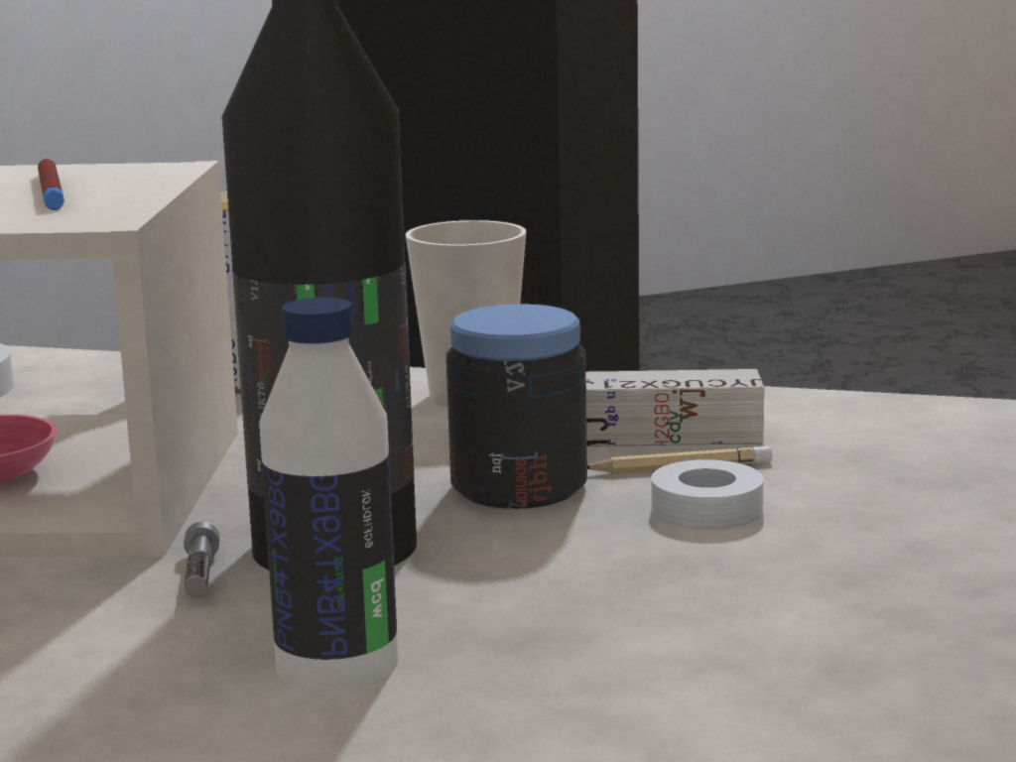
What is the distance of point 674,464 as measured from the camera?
1025mm

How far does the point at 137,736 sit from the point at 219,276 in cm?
40.9

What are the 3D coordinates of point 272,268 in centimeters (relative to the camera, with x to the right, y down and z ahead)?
(-11.5, -5.5, 88.4)

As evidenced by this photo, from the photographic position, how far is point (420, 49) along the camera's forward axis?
2.48 metres

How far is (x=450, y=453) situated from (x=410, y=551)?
95 mm

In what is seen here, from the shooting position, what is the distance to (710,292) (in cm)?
449.5

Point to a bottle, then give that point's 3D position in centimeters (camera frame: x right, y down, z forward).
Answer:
[327, 507], at (-7.8, 5.5, 77.8)

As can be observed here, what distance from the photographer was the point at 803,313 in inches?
168.29

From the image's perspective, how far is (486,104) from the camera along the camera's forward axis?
2.48 meters

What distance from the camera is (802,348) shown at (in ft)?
13.04

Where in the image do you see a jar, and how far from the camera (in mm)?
[517, 406], 994 mm

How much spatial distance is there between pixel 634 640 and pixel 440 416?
37.0 cm

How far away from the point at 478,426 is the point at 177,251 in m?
0.19

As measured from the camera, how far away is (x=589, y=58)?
8.575ft

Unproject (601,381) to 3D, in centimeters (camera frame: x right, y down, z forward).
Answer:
(5.8, 0.0, 112.5)

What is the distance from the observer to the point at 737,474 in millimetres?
1006

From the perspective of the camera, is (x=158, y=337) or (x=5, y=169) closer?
(x=158, y=337)

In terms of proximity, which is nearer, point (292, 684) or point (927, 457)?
point (292, 684)

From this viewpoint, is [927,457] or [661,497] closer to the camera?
[661,497]
